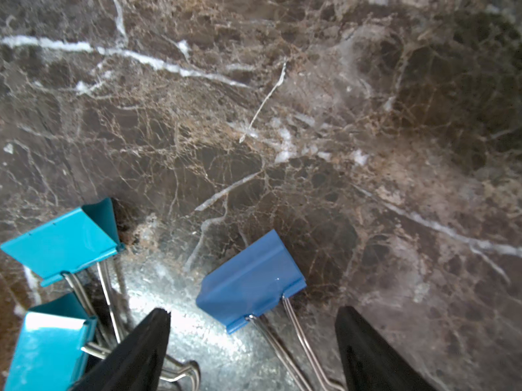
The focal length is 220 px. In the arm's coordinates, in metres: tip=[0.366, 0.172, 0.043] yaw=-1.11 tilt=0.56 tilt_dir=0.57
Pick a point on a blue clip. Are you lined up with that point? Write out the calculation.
Blue clip: pixel (250, 277)
Going straight down, the gripper lands at: (253, 303)
Offset right in the image ≈ -0.001 m
Offset up in the image ≈ 0.014 m
Image right, in the arm's axes = (cos(yaw), sin(yaw)) = (cos(-1.11), sin(-1.11)) = (0.445, -0.896)
Image up, in the arm's axes = (-sin(yaw), cos(yaw)) = (0.896, 0.445)
Move = offset right × image right + offset up × image up = -0.001 × (0.445, -0.896) + 0.014 × (0.896, 0.445) = (0.012, 0.007) m
Goal = tip + move = (0.366, 0.172) + (0.012, 0.007) = (0.378, 0.179) m
Length of the move = √(0.012² + 0.007²) = 0.014 m
Lined up (within 0.02 m)? 0.014 < 0.02, so yes
